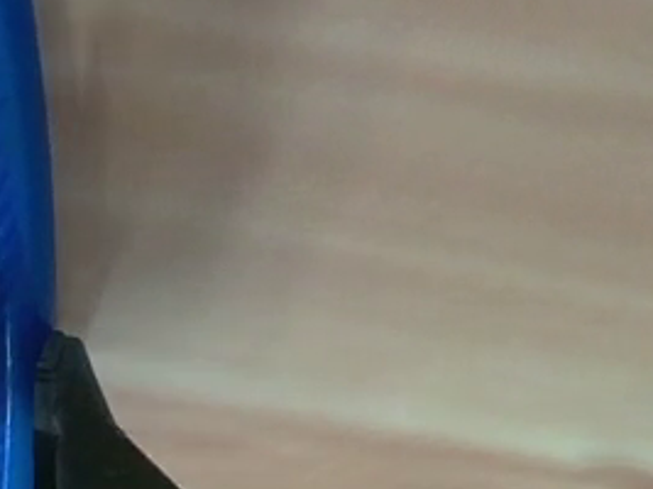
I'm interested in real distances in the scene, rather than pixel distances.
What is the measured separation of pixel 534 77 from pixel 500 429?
6.7cm

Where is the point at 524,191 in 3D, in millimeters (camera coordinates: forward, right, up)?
(155, 26, 7)

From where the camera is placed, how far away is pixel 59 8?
12.0 centimetres

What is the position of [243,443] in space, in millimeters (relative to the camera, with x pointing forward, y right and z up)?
(174, -14, -32)

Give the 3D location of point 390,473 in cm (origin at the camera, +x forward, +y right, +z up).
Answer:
(18.7, 1.0, -3.9)

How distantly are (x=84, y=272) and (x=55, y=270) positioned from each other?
0.010 m

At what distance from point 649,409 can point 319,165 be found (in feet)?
0.265

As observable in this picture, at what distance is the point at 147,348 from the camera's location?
156mm

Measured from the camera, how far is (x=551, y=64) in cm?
14.3

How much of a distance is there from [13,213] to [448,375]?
0.080m

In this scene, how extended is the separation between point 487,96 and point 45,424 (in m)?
0.072

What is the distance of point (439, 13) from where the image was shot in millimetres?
134

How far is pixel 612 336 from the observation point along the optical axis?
0.179 meters

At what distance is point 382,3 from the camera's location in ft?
0.430

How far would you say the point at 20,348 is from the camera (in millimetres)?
132

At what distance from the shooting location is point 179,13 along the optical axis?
0.124 m

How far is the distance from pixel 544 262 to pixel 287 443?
49mm

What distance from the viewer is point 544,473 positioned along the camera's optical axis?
197 millimetres
